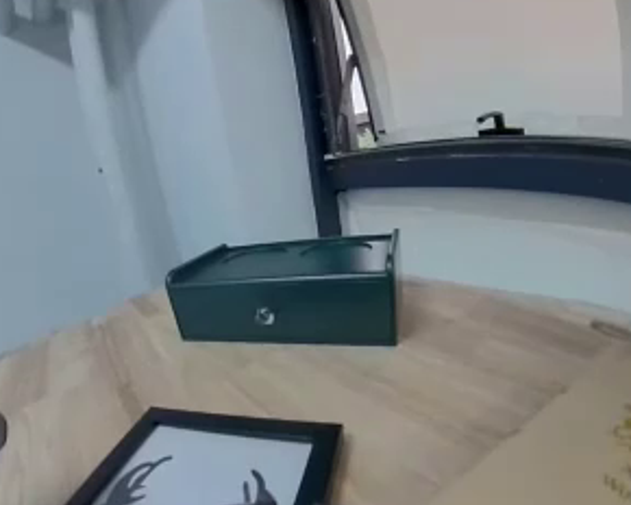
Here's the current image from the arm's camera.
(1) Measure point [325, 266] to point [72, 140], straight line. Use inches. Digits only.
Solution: 64.6
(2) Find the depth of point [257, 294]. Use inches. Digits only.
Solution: 12.2
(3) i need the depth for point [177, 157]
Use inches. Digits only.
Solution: 44.6
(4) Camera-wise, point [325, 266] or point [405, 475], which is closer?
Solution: point [405, 475]
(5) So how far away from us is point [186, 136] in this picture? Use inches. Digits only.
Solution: 40.3
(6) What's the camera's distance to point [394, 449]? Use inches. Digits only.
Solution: 6.6
